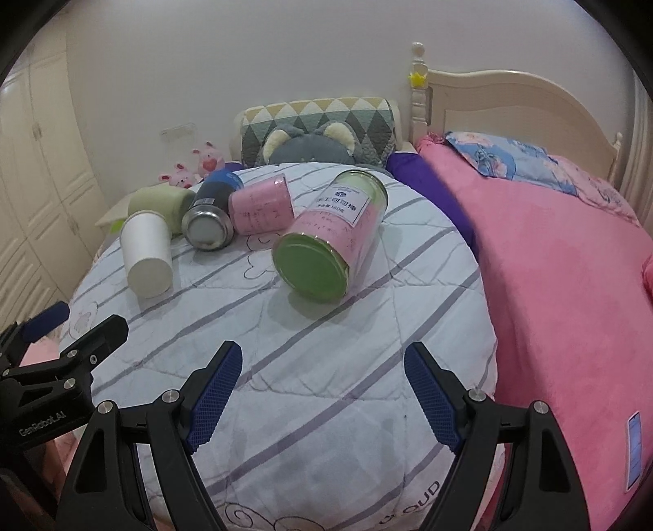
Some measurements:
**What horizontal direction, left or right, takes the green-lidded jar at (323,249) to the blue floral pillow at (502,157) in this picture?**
right

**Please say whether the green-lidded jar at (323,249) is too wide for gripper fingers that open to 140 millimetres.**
no

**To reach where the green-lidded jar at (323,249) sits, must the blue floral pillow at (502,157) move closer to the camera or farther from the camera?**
closer

